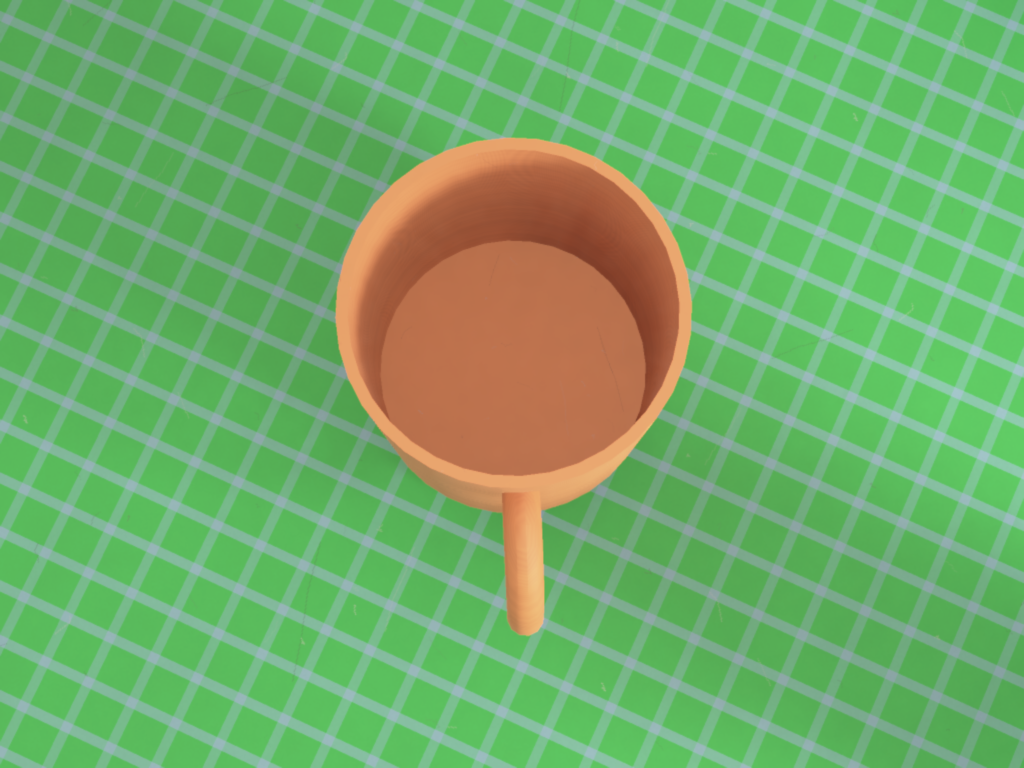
How far away from the viewer does the mug at 514,331 sit? (Unit: mm)
505 mm, roughly.
Where along the depth axis is the spot at pixel 23,234, counting from the camera? (Unit: mm)
Depth: 513 mm.
Please report the distance between the lens and the spot at pixel 413,261. (Unit: mm)
Estimated at 479 mm.
Report the point-to-point distance between the mug at 514,331 and the spot at pixel 548,519. (Unit: mm)
Roughly 60 mm in a straight line.
camera distance: the spot at pixel 548,519 less than the spot at pixel 569,153?
nope
What's the camera depth reading for the spot at pixel 796,298? (Unit: mm)
Roughly 510 mm.
